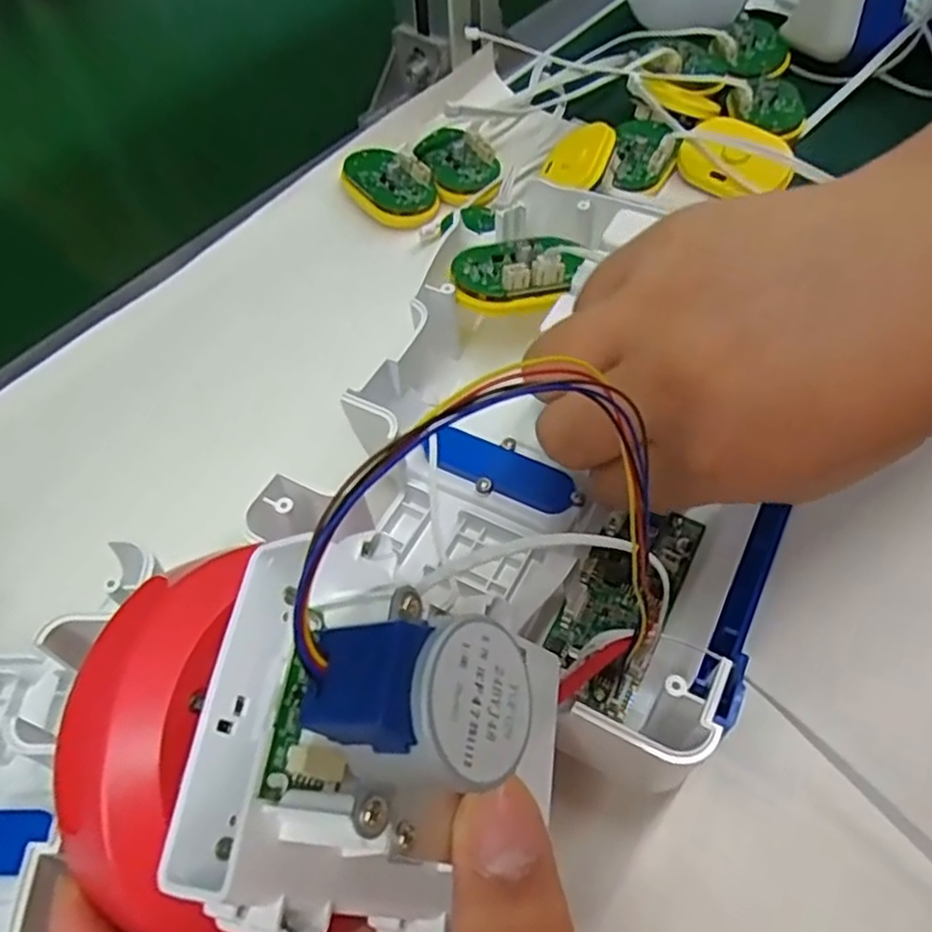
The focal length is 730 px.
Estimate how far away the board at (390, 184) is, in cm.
35.1
